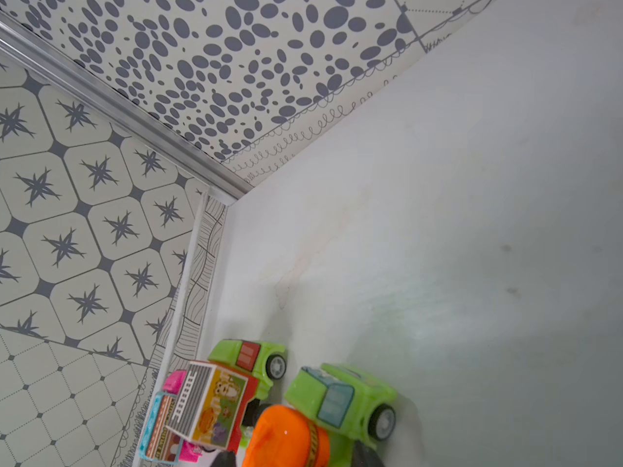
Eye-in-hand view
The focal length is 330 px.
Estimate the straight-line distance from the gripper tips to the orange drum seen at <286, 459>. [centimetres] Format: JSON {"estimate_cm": 0.2}
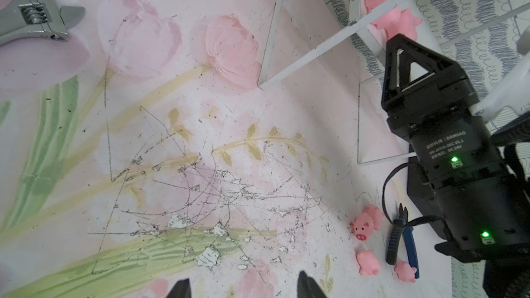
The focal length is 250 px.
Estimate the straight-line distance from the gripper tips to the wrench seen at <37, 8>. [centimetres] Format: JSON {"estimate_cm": 27.5}
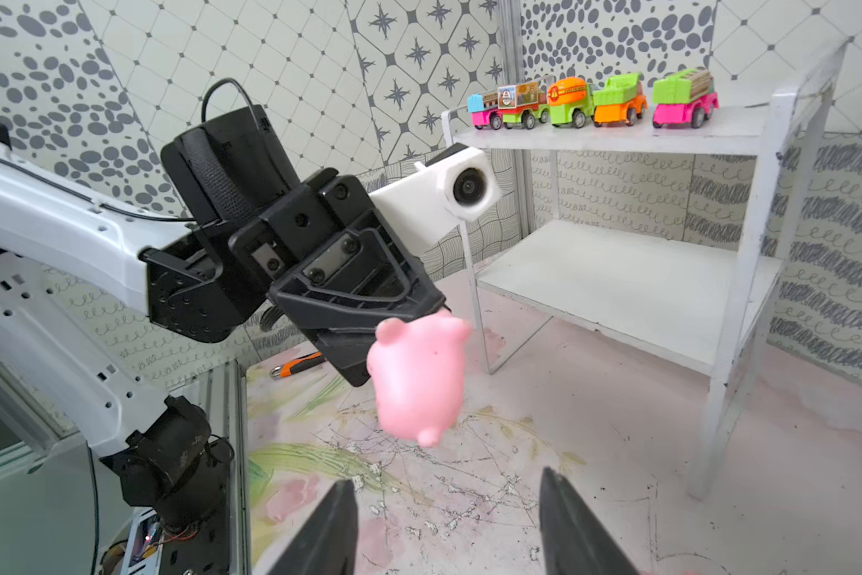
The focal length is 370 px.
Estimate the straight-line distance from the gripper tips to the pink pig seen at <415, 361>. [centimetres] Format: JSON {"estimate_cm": 3.9}
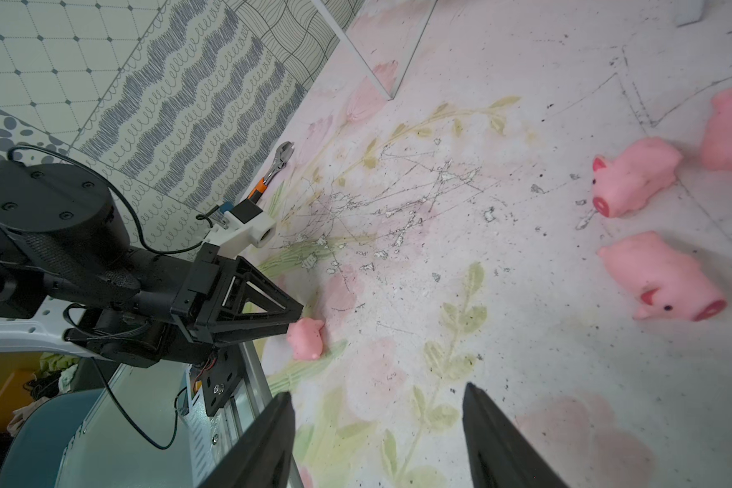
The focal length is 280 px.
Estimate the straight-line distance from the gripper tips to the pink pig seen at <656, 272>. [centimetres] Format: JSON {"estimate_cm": 14.5}
